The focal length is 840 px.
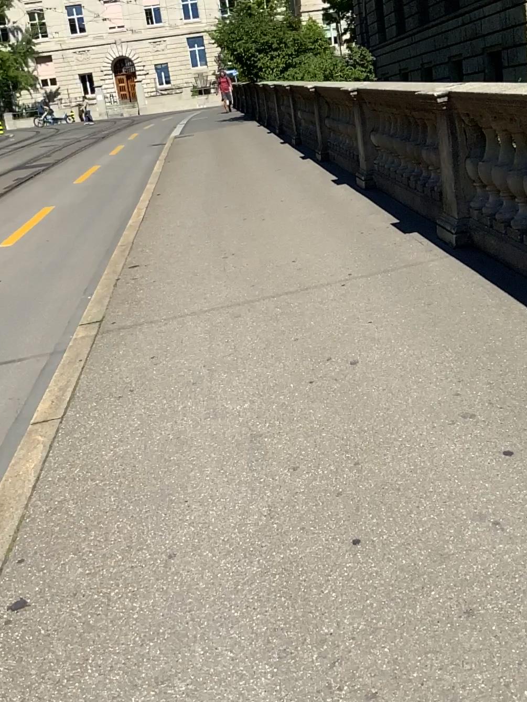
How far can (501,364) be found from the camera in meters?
3.64

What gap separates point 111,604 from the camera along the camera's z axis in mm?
2469

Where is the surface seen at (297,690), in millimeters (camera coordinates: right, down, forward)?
(78, 791, 2010)

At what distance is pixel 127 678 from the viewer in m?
2.15

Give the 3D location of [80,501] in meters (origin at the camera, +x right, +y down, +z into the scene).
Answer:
(-0.67, 0.55, 3.12)

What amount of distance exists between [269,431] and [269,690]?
1.47 meters

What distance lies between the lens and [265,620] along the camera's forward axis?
228 centimetres

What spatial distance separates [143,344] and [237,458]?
169 cm

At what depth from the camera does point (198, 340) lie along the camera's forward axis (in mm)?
4654

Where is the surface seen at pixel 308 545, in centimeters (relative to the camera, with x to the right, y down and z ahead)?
(14, 59, 258)

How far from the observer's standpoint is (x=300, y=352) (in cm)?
424

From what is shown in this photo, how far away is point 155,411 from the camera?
382cm

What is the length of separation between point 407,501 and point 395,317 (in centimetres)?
194

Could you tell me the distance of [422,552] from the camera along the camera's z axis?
2.43m

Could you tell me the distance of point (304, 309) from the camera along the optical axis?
4.90 m
